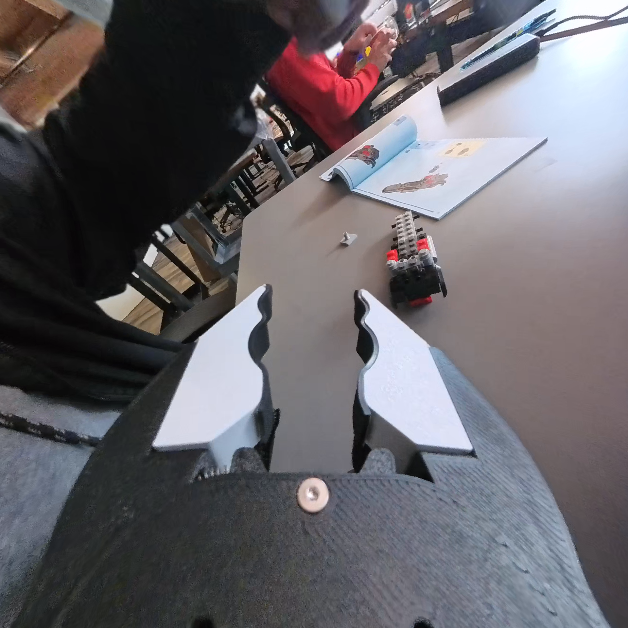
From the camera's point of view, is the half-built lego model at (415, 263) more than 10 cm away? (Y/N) Y.
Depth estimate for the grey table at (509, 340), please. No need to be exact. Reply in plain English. Close to 15 cm.
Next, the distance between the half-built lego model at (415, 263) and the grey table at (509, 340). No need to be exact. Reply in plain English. Best guess: 8 cm.
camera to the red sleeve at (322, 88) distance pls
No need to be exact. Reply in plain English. Depth: 102 cm.
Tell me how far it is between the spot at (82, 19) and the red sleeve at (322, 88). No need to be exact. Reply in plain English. They're about 521 cm apart.
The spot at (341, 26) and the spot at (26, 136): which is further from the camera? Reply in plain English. The spot at (26, 136), by depth.
